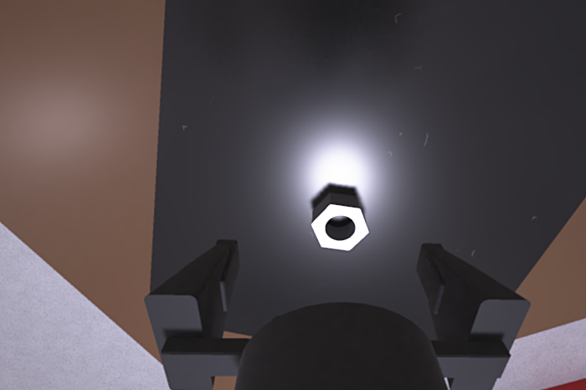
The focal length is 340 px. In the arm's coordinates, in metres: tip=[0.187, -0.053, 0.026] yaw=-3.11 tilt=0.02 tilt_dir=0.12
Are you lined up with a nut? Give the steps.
Nut: pixel (339, 233)
Going straight down, the gripper lands at: (325, 153)
Offset right in the image ≈ 0.014 m
Offset up in the image ≈ -0.064 m
Image right, in the arm's axes = (cos(yaw), sin(yaw)) = (cos(-3.11), sin(-3.11)) = (-1.000, -0.032)
Image up, in the arm's axes = (-sin(yaw), cos(yaw)) = (0.032, -1.000)
Move = offset right × image right + offset up × image up = 0.014 × (-1.000, -0.032) + (-0.064) × (0.032, -1.000) = (-0.016, 0.064) m
Goal = tip + move = (0.187, -0.053) + (-0.016, 0.064) = (0.171, 0.011) m
Distance to move = √((-0.016)² + 0.064²) = 0.066 m
Lined up (within 0.02 m)? 0.066 ≥ 0.02, so no
